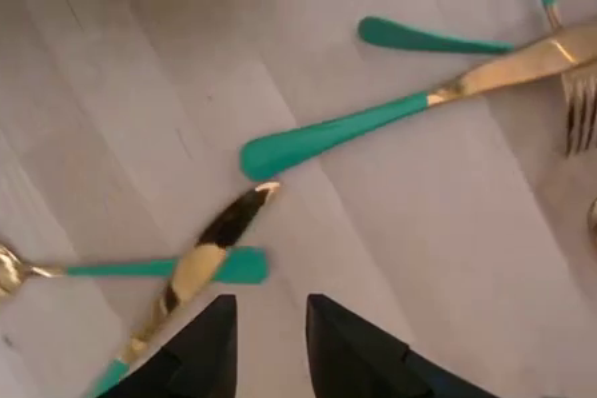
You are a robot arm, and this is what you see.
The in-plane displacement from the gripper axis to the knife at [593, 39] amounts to 16 cm right and 7 cm up.
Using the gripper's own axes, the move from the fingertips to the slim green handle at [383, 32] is 7 cm right, 8 cm up and 15 cm forward.
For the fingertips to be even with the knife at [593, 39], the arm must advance 13 cm.
